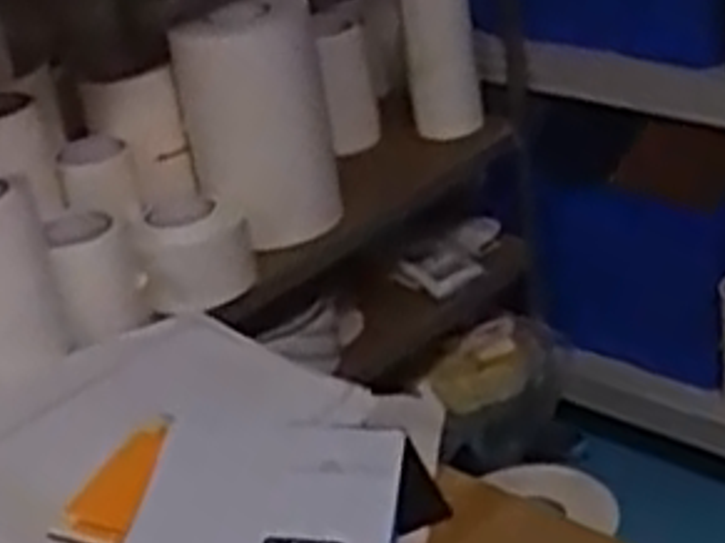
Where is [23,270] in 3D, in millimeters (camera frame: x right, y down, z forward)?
(-353, -1, 1492)

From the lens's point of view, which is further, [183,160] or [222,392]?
[183,160]

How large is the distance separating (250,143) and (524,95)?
19.61 inches

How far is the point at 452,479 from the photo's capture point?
4.114 ft

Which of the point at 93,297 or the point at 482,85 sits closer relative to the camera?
the point at 93,297

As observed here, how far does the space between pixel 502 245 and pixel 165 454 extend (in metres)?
0.917

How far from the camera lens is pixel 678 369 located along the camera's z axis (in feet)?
7.109

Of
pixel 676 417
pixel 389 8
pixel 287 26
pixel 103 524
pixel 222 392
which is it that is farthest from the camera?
pixel 676 417

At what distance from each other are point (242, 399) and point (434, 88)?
2.318 ft

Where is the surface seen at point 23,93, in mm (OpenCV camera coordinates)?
(-386, -203, 1630)

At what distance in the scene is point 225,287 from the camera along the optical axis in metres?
1.695

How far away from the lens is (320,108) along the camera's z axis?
1.775 metres

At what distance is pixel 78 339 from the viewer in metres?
1.531

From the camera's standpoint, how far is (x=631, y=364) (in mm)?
2205

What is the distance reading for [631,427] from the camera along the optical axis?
2.242 metres

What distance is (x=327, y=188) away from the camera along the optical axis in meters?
1.833

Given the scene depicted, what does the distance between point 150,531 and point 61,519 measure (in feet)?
0.267

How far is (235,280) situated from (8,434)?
412 millimetres

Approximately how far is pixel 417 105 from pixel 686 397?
24.26 inches

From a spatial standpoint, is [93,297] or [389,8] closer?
[93,297]

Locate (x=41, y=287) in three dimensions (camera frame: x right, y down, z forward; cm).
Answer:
(-33.6, 1.7, 149.9)

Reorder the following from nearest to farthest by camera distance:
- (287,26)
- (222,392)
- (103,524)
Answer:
(103,524)
(222,392)
(287,26)

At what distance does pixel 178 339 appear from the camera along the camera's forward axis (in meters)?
1.494
